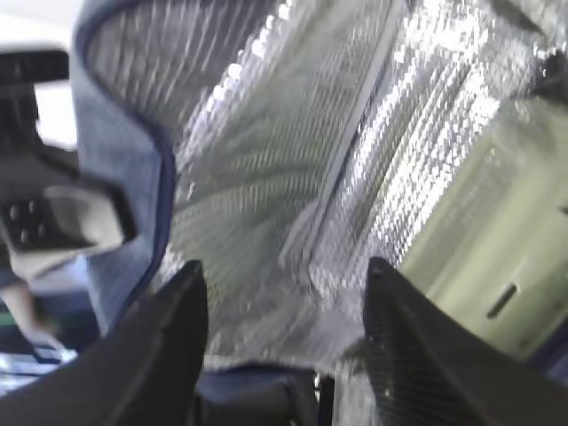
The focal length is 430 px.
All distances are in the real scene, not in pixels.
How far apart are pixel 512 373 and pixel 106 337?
0.226 feet

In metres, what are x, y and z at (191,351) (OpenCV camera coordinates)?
(-0.022, 0.035, 0.101)

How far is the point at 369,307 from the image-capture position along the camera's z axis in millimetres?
107

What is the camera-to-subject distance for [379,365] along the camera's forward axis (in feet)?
0.33

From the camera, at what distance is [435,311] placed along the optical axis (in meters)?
0.09

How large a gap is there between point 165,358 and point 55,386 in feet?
0.07

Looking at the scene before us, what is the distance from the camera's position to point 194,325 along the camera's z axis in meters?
0.10

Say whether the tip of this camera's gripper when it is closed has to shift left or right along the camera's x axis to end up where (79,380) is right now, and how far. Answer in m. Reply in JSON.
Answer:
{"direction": "left", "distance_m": 0.030}

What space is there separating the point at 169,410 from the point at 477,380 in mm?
56

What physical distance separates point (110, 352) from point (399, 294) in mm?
58

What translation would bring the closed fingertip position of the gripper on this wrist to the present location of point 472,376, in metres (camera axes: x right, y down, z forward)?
(0.030, 0.002, -0.054)

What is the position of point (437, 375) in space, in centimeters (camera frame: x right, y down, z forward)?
(2.3, 2.8, 6.8)

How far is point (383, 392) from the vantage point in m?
0.10

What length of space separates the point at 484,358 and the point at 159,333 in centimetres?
5.7

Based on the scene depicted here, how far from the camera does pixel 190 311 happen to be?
9.9 cm

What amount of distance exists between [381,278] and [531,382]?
4.1 centimetres

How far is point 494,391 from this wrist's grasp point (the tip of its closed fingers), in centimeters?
6.6

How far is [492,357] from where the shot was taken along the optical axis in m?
0.07

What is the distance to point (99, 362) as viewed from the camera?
72 mm

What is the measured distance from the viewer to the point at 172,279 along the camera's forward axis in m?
0.10

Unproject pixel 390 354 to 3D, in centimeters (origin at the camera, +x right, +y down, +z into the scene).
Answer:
(2.2, 3.3, 9.2)
